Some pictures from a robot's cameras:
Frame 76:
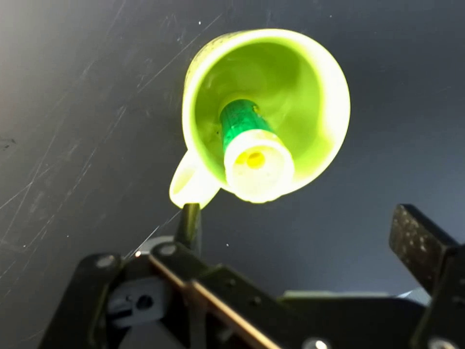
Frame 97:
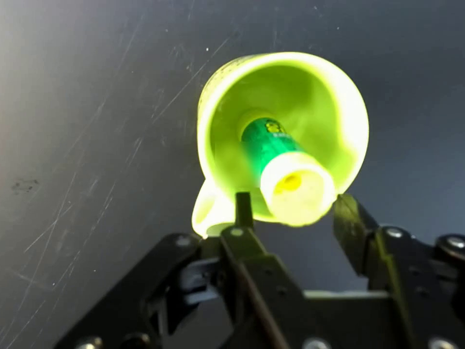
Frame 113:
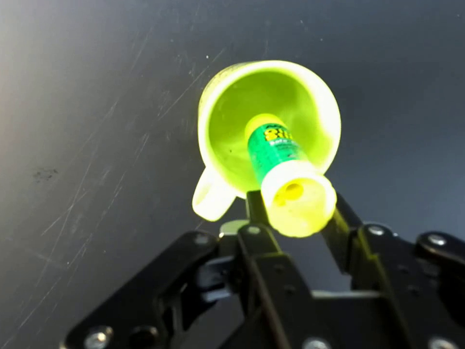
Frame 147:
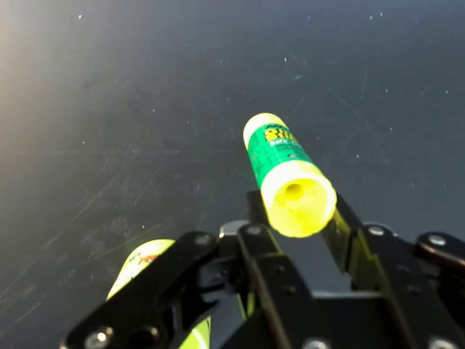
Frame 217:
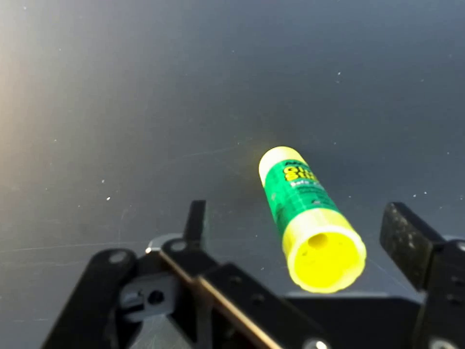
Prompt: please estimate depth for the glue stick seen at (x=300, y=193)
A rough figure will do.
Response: Roughly 0.18 meters.

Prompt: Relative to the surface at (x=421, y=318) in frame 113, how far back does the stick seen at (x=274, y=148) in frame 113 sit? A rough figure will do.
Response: Roughly 0.10 meters.

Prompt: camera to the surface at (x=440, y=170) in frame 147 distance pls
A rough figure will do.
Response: Roughly 0.31 meters.

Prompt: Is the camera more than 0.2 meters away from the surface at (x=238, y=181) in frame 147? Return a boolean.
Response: True

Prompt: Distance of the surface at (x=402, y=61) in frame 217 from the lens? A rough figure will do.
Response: Roughly 0.23 meters.

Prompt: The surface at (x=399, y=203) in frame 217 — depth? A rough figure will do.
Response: Roughly 0.15 meters.

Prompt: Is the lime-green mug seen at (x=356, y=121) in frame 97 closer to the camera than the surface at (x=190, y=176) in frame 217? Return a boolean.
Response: True

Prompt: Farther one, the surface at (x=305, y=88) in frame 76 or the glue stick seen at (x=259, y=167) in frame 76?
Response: The surface at (x=305, y=88) in frame 76.

